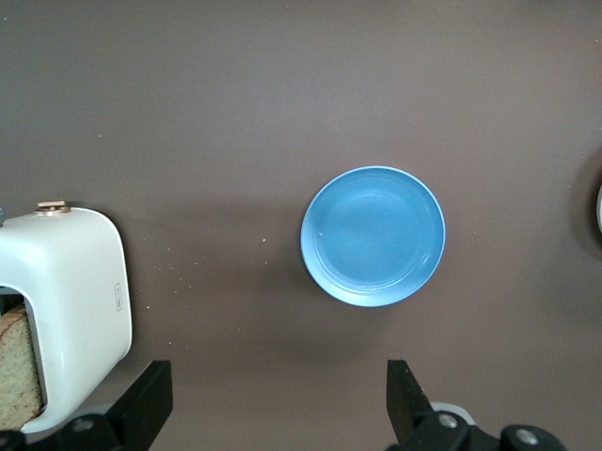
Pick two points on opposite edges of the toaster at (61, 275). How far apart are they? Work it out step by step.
Actual span ~ 24.5 cm
Edges: (51, 202), (80, 404)
Span in the image = sqrt((80 - 51)**2 + (404 - 202)**2) = 204 px
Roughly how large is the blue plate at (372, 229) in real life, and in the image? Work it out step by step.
Actual span ~ 19.7 cm
Edges: (301, 236), (444, 236)
Span in the image = 444 - 301 = 143 px
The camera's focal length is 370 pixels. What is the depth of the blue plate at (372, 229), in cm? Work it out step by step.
Distance = focal length * actual span / span in the image = 370 * 19.7 / 143 = 51.0 cm
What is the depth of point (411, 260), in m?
0.52
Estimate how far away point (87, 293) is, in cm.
41.0
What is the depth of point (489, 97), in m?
0.49
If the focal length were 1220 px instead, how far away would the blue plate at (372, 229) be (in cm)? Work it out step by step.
Distance = focal length * actual span / span in the image = 1220 * 19.7 / 143 = 168.1 cm
